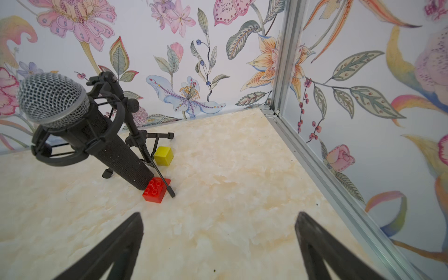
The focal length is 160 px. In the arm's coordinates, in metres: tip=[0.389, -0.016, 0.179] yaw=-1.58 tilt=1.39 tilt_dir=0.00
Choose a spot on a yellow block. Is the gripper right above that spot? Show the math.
Yellow block: pixel (164, 155)
Where the gripper would land: below the picture
Gap right in the picture ≈ -0.127 m
Gap up in the picture ≈ 0.200 m
Picture right, in the arm's axes = (cos(yaw), sin(yaw)) = (cos(-1.58), sin(-1.58)) = (-0.009, -1.000)
Picture up, in the arm's axes = (-sin(yaw), cos(yaw)) = (1.000, -0.009)
Move = gap right × picture right + gap up × picture up = -0.127 × (-0.009, -1.000) + 0.200 × (1.000, -0.009) = (0.201, 0.125) m
Target = tip + move = (0.389, -0.016) + (0.201, 0.125) = (0.590, 0.109) m
Length of the move = √(0.201² + 0.125²) = 0.237 m
Lined up (within 0.02 m)? 0.237 ≥ 0.02, so no
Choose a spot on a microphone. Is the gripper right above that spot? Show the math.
Microphone: pixel (56, 104)
Where the gripper would land: below the picture
Gap right in the picture ≈ -0.148 m
Gap up in the picture ≈ 0.083 m
Picture right, in the arm's axes = (cos(yaw), sin(yaw)) = (cos(-1.58), sin(-1.58)) = (-0.009, -1.000)
Picture up, in the arm's axes = (-sin(yaw), cos(yaw)) = (1.000, -0.009)
Move = gap right × picture right + gap up × picture up = -0.148 × (-0.009, -1.000) + 0.083 × (1.000, -0.009) = (0.084, 0.147) m
Target = tip + move = (0.389, -0.016) + (0.084, 0.147) = (0.473, 0.131) m
Length of the move = √(0.084² + 0.147²) = 0.169 m
Lined up (within 0.02 m)? 0.169 ≥ 0.02, so no
